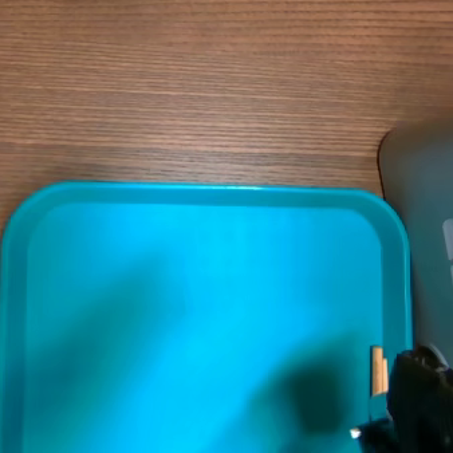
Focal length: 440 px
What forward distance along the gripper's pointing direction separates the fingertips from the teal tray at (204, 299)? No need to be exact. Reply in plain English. The axial distance from the jaws to the teal tray at (204, 299) is 0.19 meters.
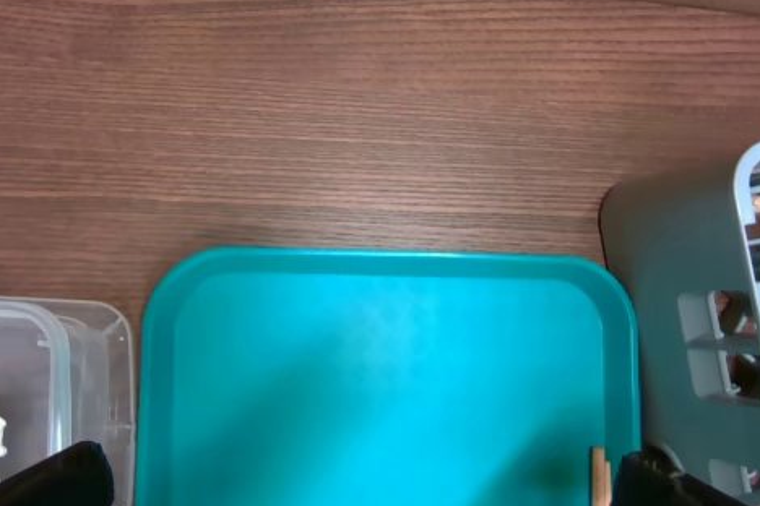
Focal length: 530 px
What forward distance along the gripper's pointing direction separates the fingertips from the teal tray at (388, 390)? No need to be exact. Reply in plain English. The axial distance from the jaws to the teal tray at (388, 390) is 0.19 meters.
